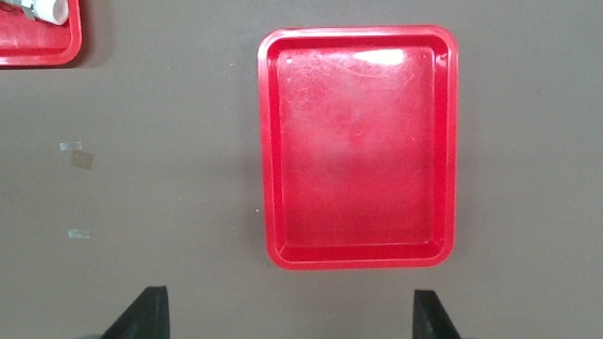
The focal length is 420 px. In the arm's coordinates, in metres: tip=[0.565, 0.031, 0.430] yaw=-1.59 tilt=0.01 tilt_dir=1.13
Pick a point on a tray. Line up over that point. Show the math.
Tray: at (359, 101)
Spot straight below the gripper: (314, 154)
Error right in the image ~ 0.064 m
Error up in the image ~ 0.074 m
Image right, in the arm's axes = (cos(yaw), sin(yaw)) = (cos(-1.59), sin(-1.59)) = (-0.019, -1.000)
Image up, in the arm's axes = (-sin(yaw), cos(yaw)) = (1.000, -0.019)
Move = error right * image right + error up * image up = 0.064 * (-0.019, -1.000) + 0.074 * (1.000, -0.019) = (0.073, -0.065) m
New position = tip + move = (0.565, 0.031) + (0.073, -0.065) = (0.638, -0.034) m
Length of the move = sqrt(0.073**2 + (-0.065)**2) = 0.098 m
Lined up before the move (within 0.02 m)? 0.098 >= 0.02, so no
